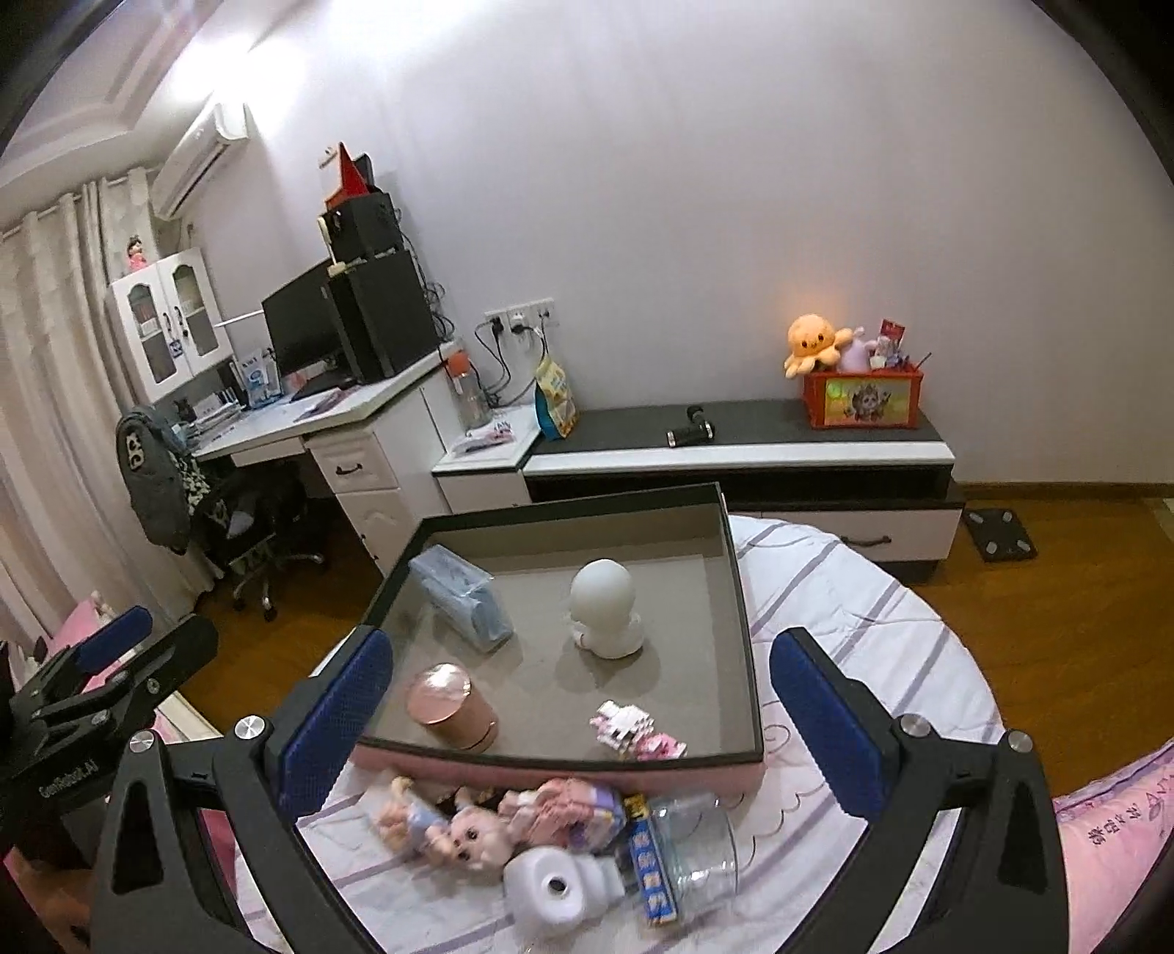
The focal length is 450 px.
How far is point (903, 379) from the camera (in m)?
0.909
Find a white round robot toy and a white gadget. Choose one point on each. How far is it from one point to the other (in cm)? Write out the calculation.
White round robot toy: pixel (606, 606), depth ≈ 28.2 cm
White gadget: pixel (551, 892), depth ≈ 14.7 cm
Difference across the image ≈ 11.3 cm
Depth difference = 28.2 - 14.7 = 13.5 cm
Total distance = √(difference across the image² + depth difference²) = √(11.3² + 13.5²) = 17.6 cm
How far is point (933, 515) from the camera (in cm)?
91.0
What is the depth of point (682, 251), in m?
1.108
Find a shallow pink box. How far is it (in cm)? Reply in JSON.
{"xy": [558, 767], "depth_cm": 19.9}
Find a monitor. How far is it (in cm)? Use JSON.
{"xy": [309, 331], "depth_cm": 140.0}
